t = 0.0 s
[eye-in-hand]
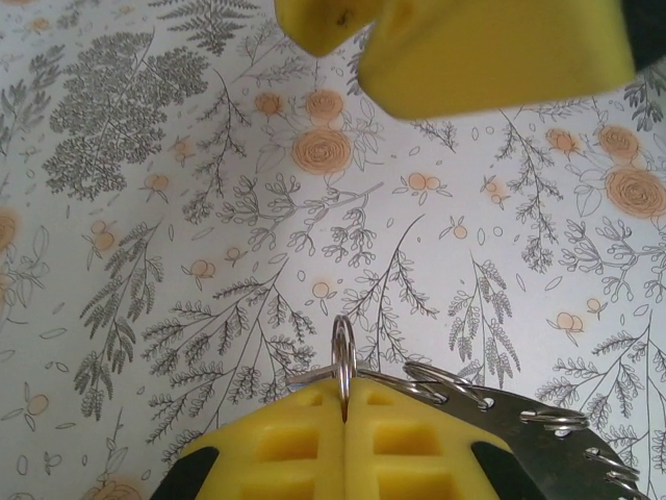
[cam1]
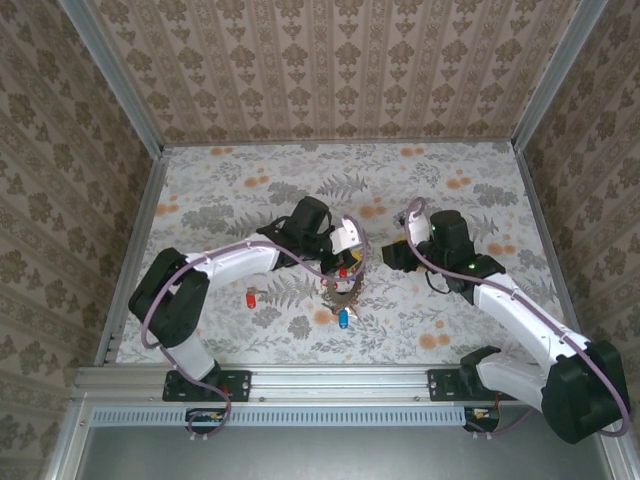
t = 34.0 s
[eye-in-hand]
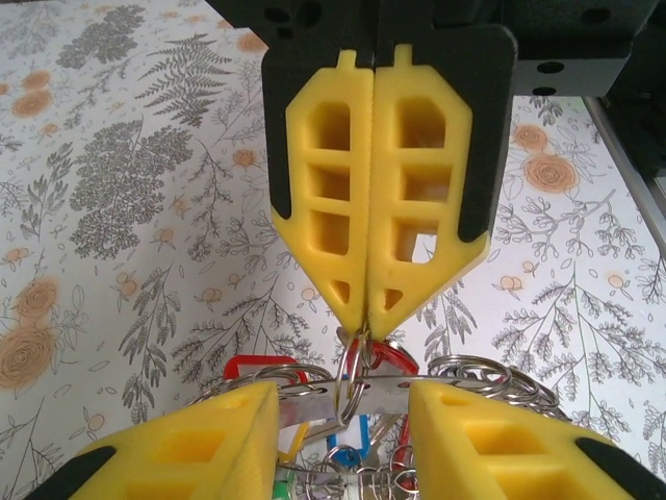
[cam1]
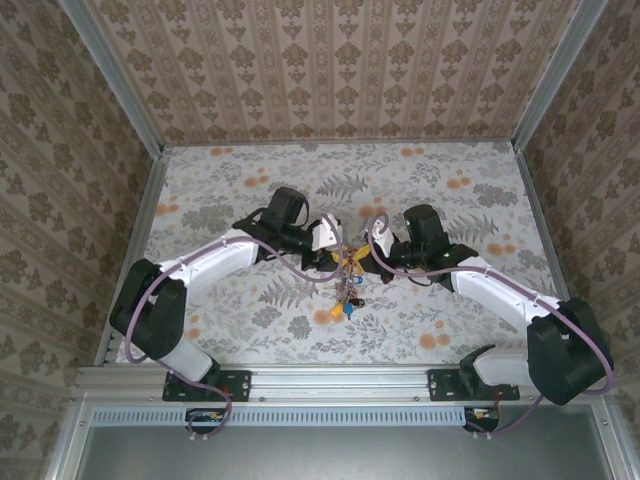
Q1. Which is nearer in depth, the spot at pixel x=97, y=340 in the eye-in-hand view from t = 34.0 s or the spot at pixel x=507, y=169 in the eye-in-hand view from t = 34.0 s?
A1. the spot at pixel x=97, y=340 in the eye-in-hand view from t = 34.0 s

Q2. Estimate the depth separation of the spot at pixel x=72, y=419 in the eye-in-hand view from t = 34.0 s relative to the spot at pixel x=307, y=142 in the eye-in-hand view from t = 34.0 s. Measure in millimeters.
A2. approx. 151 millimeters

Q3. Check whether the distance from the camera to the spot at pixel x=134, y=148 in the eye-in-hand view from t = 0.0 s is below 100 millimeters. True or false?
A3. false

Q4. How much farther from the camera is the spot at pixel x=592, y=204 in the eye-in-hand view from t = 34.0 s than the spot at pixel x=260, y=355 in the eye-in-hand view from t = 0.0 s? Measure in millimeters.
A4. 89 millimeters

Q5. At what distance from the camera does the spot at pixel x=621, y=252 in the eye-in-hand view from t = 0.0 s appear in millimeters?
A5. approx. 235 millimeters

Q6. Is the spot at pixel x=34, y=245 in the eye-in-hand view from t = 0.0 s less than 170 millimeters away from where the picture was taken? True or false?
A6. false

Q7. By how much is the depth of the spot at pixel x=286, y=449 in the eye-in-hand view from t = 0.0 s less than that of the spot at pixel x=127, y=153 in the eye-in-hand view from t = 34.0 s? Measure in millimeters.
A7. 289 millimeters

